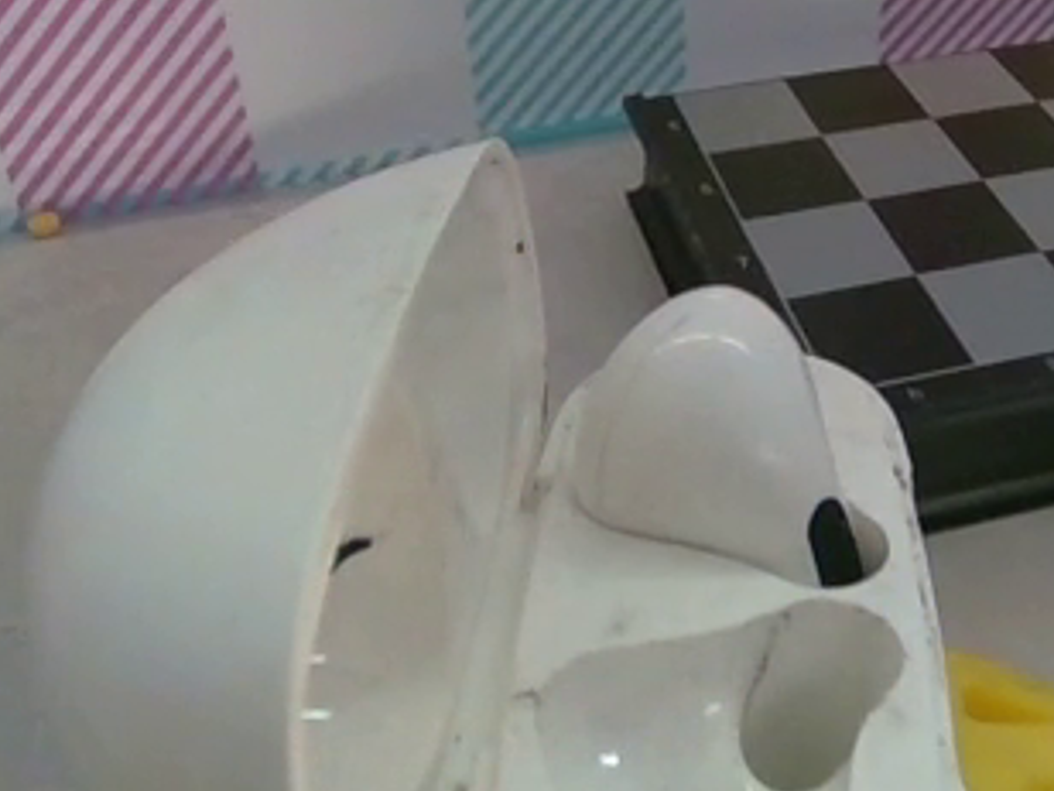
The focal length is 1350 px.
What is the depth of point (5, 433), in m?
0.395
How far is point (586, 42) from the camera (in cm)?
54.3
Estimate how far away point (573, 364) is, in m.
0.419
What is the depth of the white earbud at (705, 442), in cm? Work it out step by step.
Actual size: about 1.3 cm
Opposite edges: (678, 541), (747, 297)
Apparent size = sqrt((747 - 678)^2 + (541 - 297)^2) = 254 px
Depth = focal length * actual size / apparent size = 1350 * 1.3 / 254 = 6.9 cm
